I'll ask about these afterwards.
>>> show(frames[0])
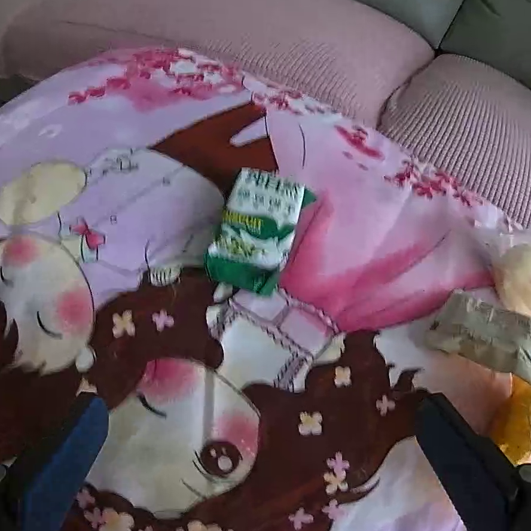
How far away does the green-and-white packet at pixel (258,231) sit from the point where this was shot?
193 mm

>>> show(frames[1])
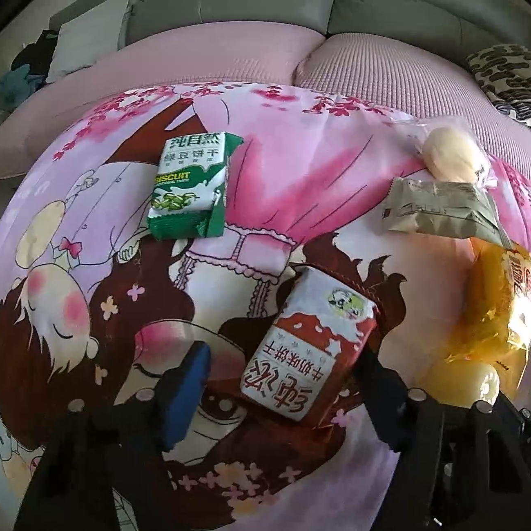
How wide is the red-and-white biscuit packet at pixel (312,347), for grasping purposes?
39 mm

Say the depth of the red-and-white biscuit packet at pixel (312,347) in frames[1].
99 mm

